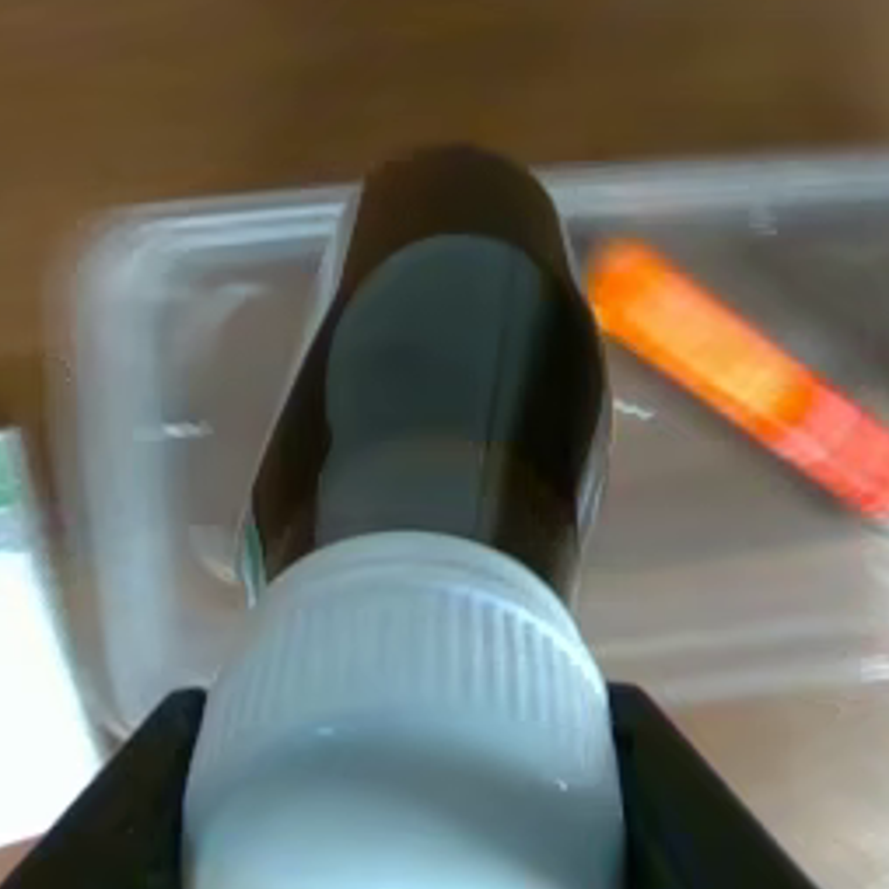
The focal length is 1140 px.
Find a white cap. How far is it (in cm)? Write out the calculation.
Pixel: (400, 775)
Endpoints: (197, 752), (610, 752)
Size in pixels = 610 − 197 = 413 px
True size ≈ 2.7 cm
Distance from the camera = focal length × true size ÷ size in pixels = 1140 × 2.7 ÷ 413 = 7.5 cm
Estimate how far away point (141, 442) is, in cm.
36.7
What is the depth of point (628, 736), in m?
0.08
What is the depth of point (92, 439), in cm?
36.6
